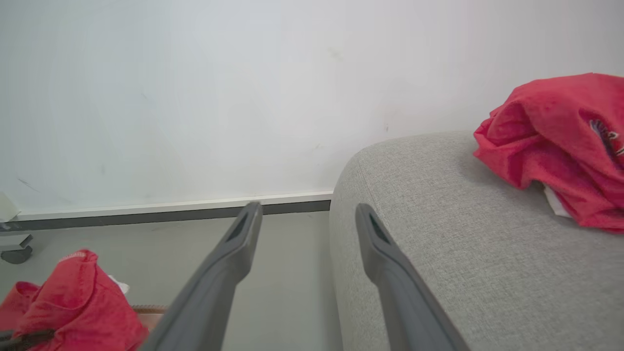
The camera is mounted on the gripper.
Q1. How far is pixel column 88, row 295 away from pixel column 344, row 292 in cm?
A1. 29.0 centimeters

Q2. Pixel column 553, row 36 and pixel column 386, row 251: which one is nearer to the camera?
A2. Pixel column 386, row 251

Q3. Locate the dark skirting with one point.
A3. column 146, row 216

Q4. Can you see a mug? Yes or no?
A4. No

